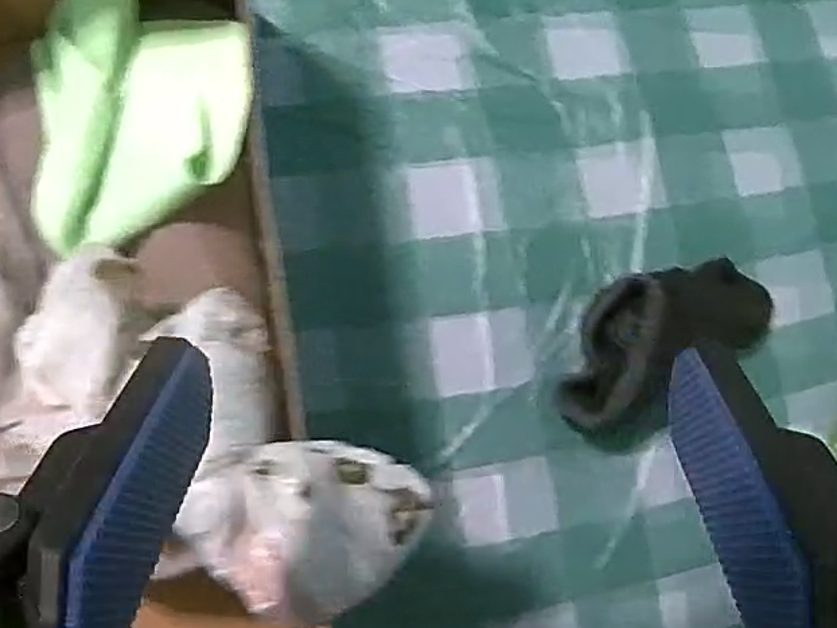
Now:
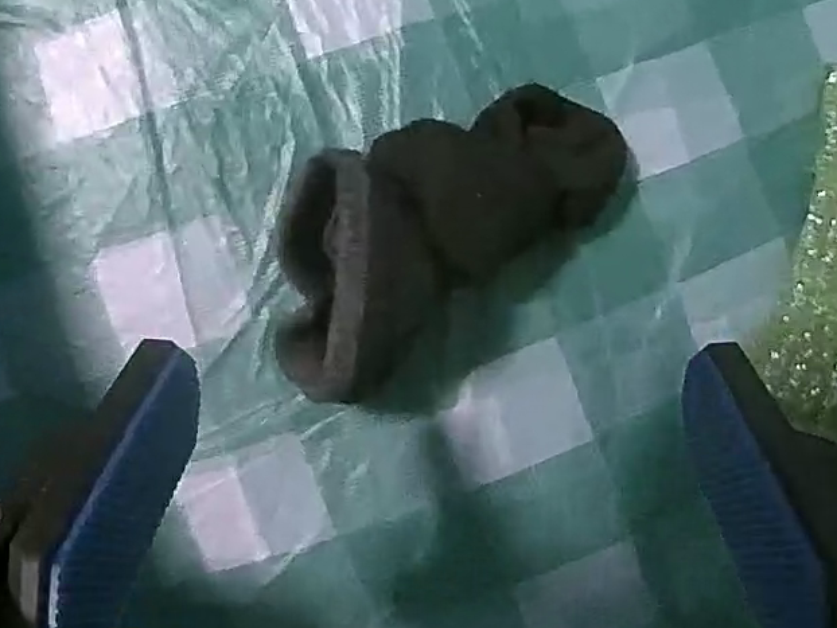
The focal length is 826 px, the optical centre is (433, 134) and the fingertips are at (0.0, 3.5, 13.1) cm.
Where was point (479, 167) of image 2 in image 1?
[708, 301]
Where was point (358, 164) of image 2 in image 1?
[654, 283]
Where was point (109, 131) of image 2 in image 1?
[454, 237]
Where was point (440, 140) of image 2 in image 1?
[684, 279]
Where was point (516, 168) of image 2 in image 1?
[720, 305]
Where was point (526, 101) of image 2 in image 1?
[722, 267]
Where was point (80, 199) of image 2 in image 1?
[426, 279]
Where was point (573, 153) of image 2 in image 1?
[748, 303]
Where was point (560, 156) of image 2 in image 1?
[742, 303]
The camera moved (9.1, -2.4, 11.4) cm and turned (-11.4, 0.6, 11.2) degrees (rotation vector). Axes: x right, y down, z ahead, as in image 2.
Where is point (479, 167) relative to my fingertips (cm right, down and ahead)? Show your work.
Same point in image 1: (708, 301)
Lens distortion: too large to triangulate
Depth by eye: about 17.6 cm
Right of the camera = (x - centre x) * depth / focal length = (479 - 433) * 17.6 / 826 = 1.0 cm
Down from the camera = (y - centre y) * depth / focal length = (167 - 134) * 17.6 / 826 = 0.7 cm
Offset = (right, down, depth) - fingertips = (1.0, 0.7, 17.6) - (0.0, 3.5, 13.1) = (1.0, -2.8, 4.5) cm
Is that point where the fingertips would close? no
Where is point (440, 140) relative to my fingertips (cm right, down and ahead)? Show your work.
Same point in image 1: (684, 279)
Lens distortion: too large to triangulate
Depth by eye: about 17.6 cm
Right of the camera = (x - centre x) * depth / focal length = (440 - 433) * 17.6 / 826 = 0.1 cm
Down from the camera = (y - centre y) * depth / focal length = (140 - 134) * 17.6 / 826 = 0.1 cm
Offset = (right, down, depth) - fingertips = (0.1, 0.1, 17.6) - (0.0, 3.5, 13.1) = (0.1, -3.4, 4.5) cm
Is that point where the fingertips would close? no
